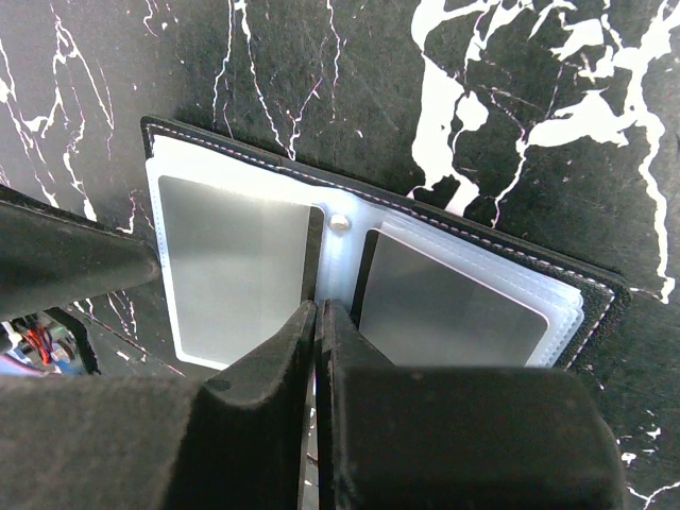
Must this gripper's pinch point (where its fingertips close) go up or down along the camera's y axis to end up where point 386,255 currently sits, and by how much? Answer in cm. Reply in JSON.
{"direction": "up", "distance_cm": 1.8}

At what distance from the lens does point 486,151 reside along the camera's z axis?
0.336 feet

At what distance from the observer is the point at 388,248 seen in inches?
4.70

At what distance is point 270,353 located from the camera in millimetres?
91

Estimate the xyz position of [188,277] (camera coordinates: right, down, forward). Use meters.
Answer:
(-0.058, 0.007, 0.159)

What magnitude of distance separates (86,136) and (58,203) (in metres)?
0.06

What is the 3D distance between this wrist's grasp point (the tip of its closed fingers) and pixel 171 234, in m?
0.06

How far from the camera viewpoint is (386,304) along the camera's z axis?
0.13 meters

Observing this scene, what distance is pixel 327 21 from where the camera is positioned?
0.11 m

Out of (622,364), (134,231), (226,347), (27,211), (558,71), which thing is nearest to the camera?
(558,71)

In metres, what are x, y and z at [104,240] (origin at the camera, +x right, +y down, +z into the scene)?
(-0.081, -0.006, 0.142)

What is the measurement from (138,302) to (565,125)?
218 millimetres

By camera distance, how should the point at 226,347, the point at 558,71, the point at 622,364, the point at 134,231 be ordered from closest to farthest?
1. the point at 558,71
2. the point at 622,364
3. the point at 226,347
4. the point at 134,231

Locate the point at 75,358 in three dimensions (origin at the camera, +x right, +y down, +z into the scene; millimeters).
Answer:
(-199, 75, 311)

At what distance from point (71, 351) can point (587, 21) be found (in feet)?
1.17

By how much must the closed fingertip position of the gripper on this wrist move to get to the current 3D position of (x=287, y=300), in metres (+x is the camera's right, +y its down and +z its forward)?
(-0.011, -0.002, 0.001)

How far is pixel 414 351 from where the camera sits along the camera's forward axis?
0.13 metres

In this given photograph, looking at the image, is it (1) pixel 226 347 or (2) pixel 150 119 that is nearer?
(2) pixel 150 119

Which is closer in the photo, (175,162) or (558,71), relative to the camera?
(558,71)

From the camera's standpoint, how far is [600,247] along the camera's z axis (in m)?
0.10

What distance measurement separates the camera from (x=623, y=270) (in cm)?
10.0

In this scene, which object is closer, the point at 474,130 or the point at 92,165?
the point at 474,130

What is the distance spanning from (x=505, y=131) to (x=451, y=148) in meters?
0.01

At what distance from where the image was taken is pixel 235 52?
0.12 metres

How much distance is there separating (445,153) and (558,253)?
3.8cm

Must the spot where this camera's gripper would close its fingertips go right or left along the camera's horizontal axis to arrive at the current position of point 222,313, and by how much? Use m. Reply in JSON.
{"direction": "left", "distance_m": 0.038}
